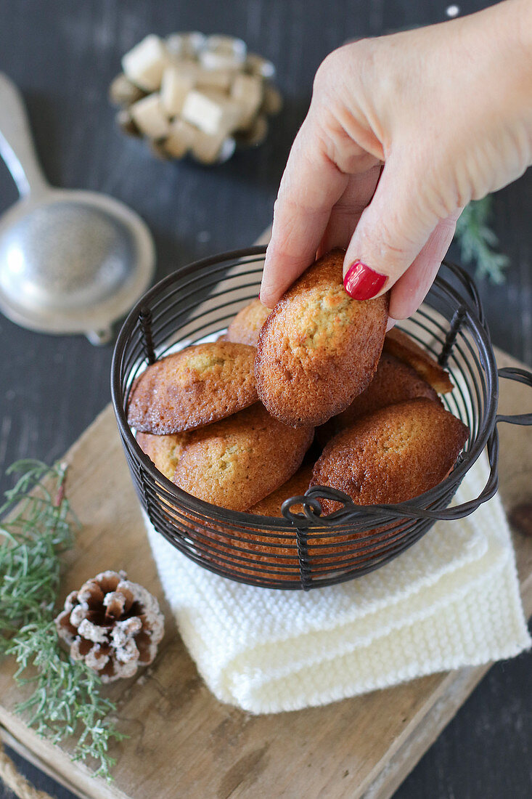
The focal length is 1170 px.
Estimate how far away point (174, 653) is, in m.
0.560
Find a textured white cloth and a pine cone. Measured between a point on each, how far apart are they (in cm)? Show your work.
Textured white cloth: pixel (354, 617), depth ≈ 54.0 cm
Pine cone: pixel (111, 625), depth ≈ 54.5 cm
Difference across the image ≈ 11.3 cm
Depth difference = 54.5 - 54.0 = 0.5 cm
Straight-line distance = √(difference across the image² + depth difference²) = √(11.3² + 0.5²) = 11.3 cm
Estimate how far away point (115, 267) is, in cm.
79.1
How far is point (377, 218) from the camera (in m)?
0.450
